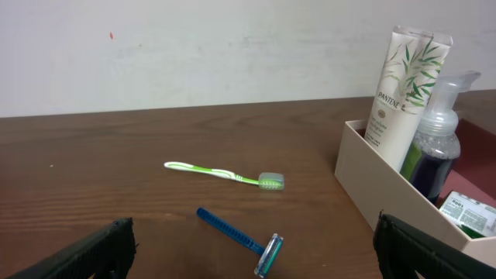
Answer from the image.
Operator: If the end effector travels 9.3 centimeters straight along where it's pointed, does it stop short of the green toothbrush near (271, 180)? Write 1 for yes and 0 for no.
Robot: 1
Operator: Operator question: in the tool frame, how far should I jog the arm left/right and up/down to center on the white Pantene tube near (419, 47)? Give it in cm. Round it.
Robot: right: 16 centimeters; up: 5 centimeters
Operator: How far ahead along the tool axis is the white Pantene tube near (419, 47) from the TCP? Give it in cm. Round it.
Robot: about 18 centimeters
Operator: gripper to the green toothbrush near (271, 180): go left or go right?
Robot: right
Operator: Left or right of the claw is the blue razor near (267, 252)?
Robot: right
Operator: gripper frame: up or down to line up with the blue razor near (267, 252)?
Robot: down
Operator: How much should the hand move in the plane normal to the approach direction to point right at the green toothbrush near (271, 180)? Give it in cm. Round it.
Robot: right: 3 centimeters; down: 14 centimeters
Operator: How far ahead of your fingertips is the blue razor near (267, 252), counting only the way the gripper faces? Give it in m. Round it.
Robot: about 0.11 meters
